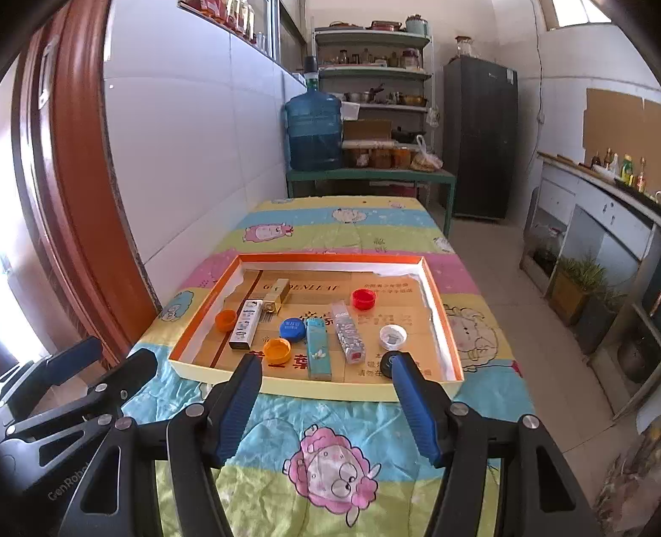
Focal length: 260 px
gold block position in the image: (277, 295)
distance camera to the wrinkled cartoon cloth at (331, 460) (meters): 0.171
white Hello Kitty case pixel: Not in view.
